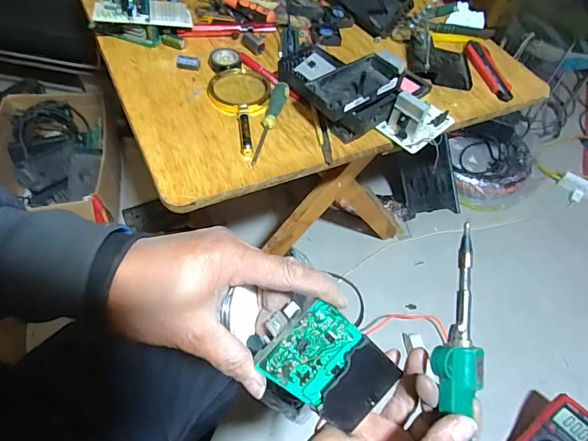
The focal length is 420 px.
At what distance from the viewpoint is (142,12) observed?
664 mm

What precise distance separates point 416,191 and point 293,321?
3.054 ft

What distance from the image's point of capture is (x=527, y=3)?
3.983 ft

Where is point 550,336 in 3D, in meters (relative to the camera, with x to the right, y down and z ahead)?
(0.618, 0.280, 1.015)

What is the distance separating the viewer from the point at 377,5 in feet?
2.506

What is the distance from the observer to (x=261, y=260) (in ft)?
0.883

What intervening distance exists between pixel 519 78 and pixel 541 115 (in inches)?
33.96

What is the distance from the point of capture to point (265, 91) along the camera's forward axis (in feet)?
2.056

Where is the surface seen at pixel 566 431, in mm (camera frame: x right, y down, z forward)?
(515, 398, 795)

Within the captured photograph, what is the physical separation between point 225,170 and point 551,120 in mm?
1340

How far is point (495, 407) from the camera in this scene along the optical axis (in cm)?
88.6

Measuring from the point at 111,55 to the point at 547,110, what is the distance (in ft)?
4.518

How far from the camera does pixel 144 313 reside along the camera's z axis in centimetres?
25.4

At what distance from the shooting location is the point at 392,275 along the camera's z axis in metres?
1.112

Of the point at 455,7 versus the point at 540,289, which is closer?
the point at 455,7

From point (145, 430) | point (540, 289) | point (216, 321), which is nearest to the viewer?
point (216, 321)

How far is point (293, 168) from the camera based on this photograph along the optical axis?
0.545m

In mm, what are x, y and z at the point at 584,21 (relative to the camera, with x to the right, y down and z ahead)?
(767, -524, 1111)

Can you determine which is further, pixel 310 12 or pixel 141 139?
pixel 310 12

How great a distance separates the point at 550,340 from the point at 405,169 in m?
0.537

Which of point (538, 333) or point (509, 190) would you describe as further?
point (509, 190)

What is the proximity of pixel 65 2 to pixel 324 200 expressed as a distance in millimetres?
872

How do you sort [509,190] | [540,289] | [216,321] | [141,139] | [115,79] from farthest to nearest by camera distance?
[509,190], [540,289], [115,79], [141,139], [216,321]
